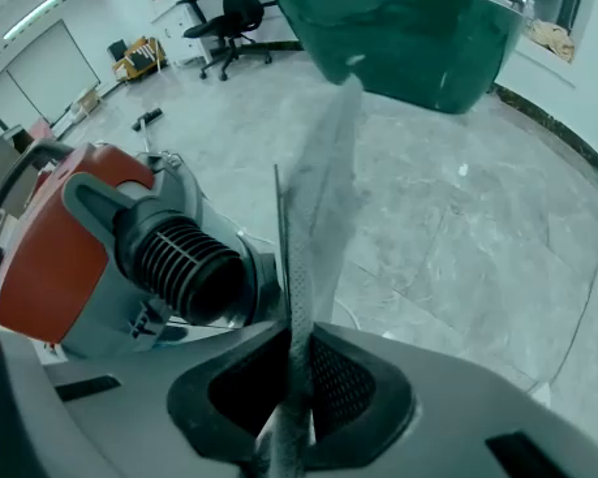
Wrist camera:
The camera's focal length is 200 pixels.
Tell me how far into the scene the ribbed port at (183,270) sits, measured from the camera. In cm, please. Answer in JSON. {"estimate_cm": 9.0}
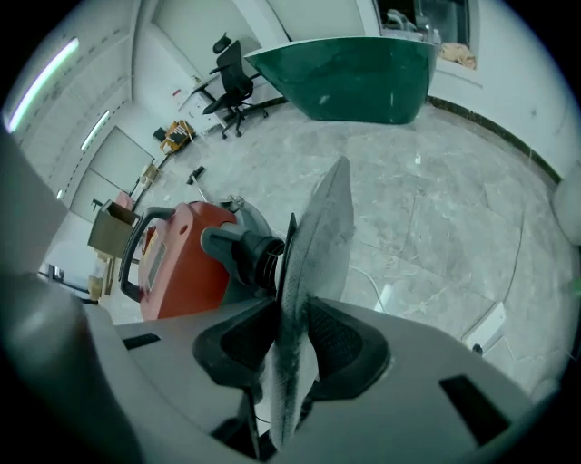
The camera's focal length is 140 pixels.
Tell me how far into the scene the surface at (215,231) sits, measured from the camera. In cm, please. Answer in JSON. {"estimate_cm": 12.8}
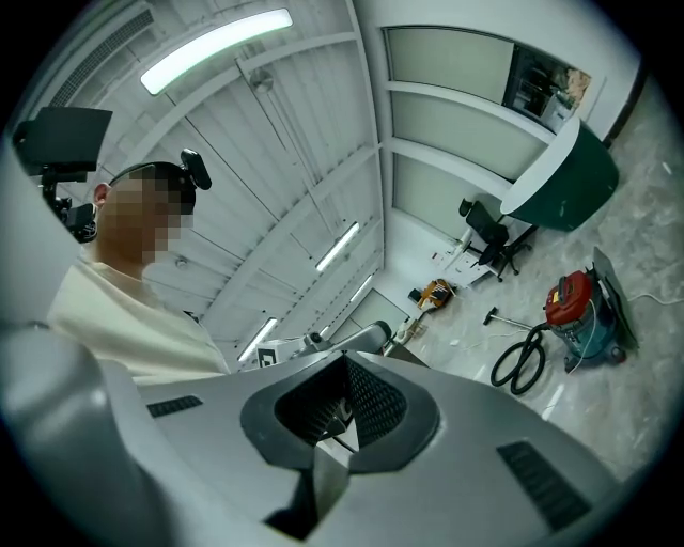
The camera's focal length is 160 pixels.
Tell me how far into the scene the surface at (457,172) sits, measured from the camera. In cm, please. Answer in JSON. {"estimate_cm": 177.3}
